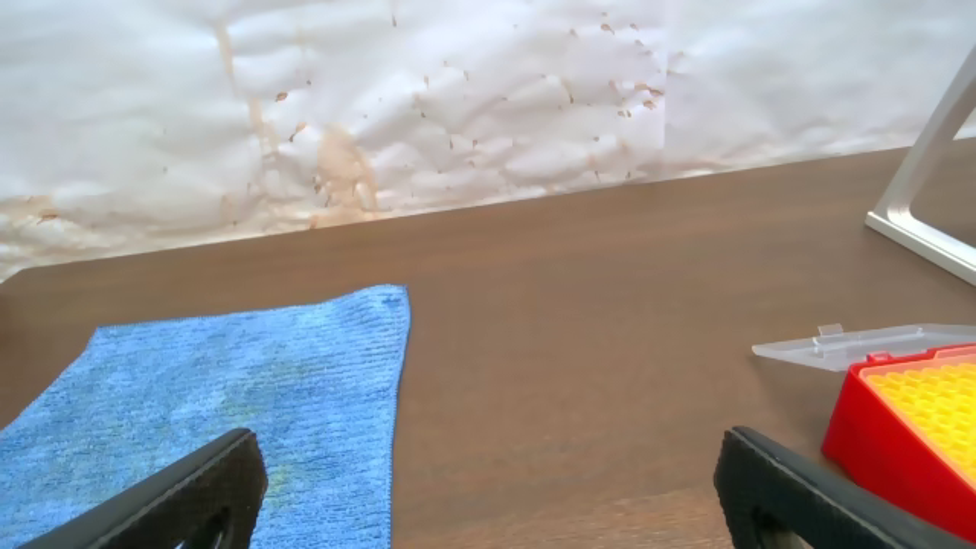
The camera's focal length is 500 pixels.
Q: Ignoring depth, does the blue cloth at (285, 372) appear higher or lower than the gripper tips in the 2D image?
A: higher
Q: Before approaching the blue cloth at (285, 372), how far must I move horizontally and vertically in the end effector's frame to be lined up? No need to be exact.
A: 0.17 m left, then 0.16 m down
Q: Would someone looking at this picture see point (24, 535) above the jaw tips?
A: no
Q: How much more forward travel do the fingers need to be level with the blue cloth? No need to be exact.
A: 0.23 m
